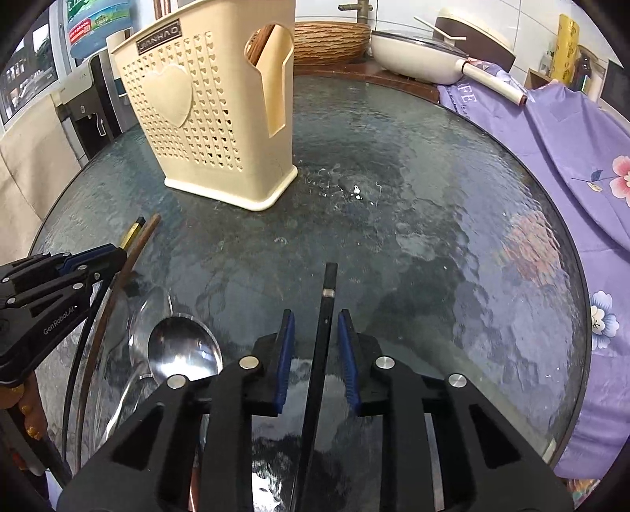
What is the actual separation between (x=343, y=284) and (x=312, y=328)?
1.32 inches

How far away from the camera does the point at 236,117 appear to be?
12.1cm

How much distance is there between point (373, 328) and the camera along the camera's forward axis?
0.430 ft

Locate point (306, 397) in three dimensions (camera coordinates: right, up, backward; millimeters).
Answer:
(-4, -73, -109)

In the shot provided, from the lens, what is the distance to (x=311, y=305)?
14.0 cm

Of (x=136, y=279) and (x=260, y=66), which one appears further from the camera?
(x=136, y=279)

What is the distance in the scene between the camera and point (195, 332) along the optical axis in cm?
10.7

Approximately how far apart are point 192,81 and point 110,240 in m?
0.168

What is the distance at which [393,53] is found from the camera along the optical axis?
43.2 centimetres

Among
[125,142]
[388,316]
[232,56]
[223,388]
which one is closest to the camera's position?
[223,388]

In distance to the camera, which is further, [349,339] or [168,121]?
[168,121]

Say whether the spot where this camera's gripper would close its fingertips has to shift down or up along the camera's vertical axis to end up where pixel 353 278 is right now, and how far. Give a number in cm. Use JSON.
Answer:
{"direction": "up", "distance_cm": 2.1}

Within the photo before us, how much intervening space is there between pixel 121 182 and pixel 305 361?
0.308 m

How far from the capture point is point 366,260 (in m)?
0.158

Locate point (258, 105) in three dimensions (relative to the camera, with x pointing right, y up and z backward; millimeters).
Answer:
(-34, 88, -122)

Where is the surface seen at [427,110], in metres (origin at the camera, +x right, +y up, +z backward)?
(0.202, 0.257, -0.343)

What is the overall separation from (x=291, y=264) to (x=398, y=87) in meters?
0.570

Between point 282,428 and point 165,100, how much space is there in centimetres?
21.6

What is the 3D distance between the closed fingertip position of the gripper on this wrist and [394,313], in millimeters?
47

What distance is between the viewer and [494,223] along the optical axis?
0.182 meters

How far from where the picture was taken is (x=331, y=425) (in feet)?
0.327

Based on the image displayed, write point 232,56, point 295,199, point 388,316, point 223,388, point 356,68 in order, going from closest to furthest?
point 223,388
point 232,56
point 388,316
point 295,199
point 356,68

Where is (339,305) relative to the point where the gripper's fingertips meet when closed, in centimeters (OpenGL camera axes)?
(1.3, 0.7, -1.1)

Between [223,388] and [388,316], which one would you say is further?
[388,316]

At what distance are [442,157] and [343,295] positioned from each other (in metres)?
0.216

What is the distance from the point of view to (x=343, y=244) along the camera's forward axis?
0.166 metres

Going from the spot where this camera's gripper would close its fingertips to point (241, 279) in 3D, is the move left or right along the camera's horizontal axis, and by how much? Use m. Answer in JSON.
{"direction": "left", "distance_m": 0.048}
